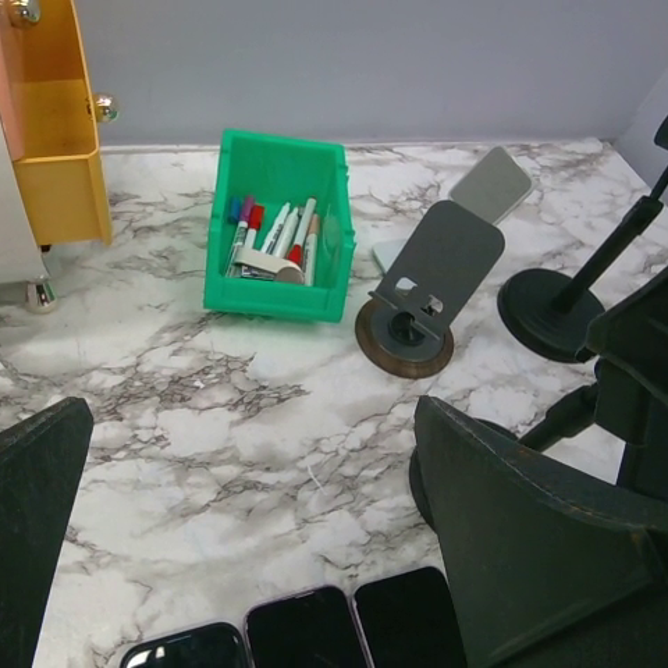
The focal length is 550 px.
> What's the camera depth reading for the black phone at (x=404, y=611)? Roughly is fine.
~0.36m
> Would the phone stand at (x=459, y=237) go between two walls 0.03m apart?
no
> Okay, and how long is the phone stand at (x=459, y=237)? Roughly is fine.
~0.15m
> Compute the norm of the vector from the phone stand at (x=459, y=237) to the black phone at (x=404, y=611). Roughly is fine.
~0.28m
